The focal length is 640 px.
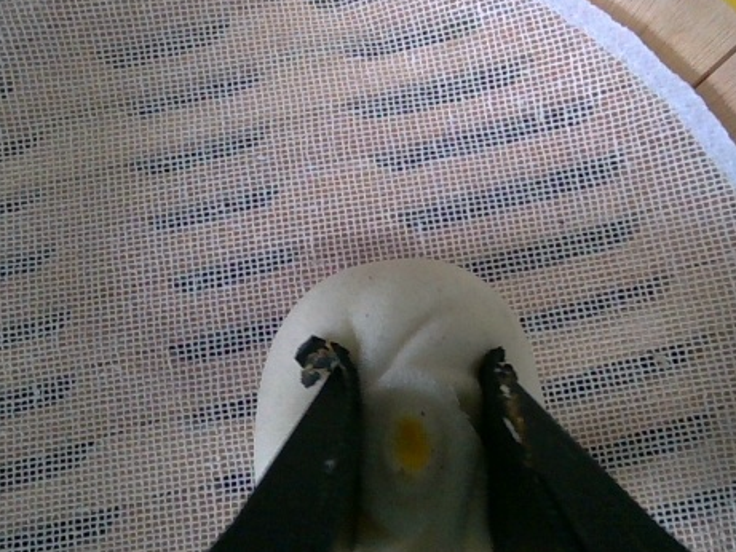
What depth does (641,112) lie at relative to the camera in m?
0.130

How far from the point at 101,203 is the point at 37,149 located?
0.019 meters

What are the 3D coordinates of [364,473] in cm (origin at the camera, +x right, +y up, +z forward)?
(0.0, -2.6, 8.5)

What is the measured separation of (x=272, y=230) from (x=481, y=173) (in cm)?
4.6

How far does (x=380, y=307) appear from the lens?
92mm

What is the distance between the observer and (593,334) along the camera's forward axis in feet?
0.426

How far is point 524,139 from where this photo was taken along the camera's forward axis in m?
0.136

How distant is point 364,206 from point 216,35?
0.051 metres

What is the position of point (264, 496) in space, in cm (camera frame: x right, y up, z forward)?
(-1.1, -2.3, 6.8)

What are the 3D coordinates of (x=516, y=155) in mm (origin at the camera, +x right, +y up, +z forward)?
(32, 26, 136)

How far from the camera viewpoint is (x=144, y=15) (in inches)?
5.25

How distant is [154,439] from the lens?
0.407 ft

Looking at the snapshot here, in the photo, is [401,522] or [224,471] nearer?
[401,522]

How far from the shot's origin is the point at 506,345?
0.096 m

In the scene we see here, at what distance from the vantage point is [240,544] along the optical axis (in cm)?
6.3

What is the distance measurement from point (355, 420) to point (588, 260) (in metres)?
0.071

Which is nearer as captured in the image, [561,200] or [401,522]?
[401,522]

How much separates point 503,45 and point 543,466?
0.309ft

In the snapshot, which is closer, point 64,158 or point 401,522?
point 401,522

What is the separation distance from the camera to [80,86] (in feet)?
0.440

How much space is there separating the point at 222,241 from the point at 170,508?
0.053 metres
